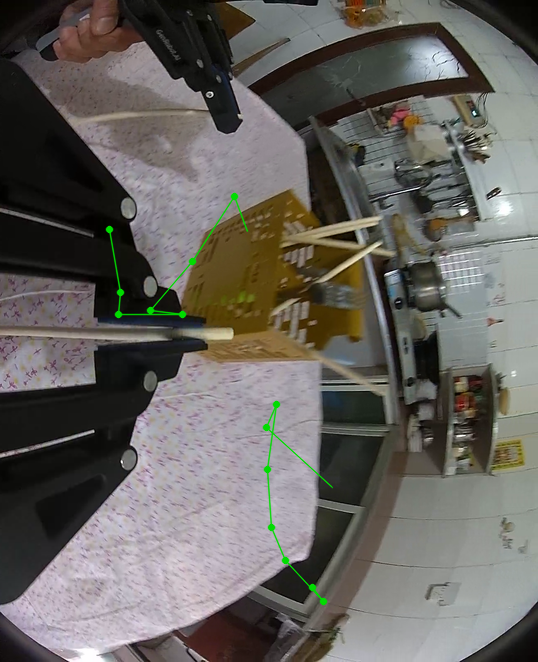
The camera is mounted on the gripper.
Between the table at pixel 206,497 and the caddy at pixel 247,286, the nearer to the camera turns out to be the caddy.
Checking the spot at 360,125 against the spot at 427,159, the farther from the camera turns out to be the spot at 360,125.
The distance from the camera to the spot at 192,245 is 28 centimeters.
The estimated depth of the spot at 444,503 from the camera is 102 centimeters.
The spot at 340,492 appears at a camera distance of 99 centimeters.
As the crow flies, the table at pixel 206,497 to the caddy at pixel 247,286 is 25 centimeters.
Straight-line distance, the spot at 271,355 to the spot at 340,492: 110 centimeters.
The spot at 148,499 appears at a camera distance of 20 centimeters.
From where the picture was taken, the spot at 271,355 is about 24 centimeters away.
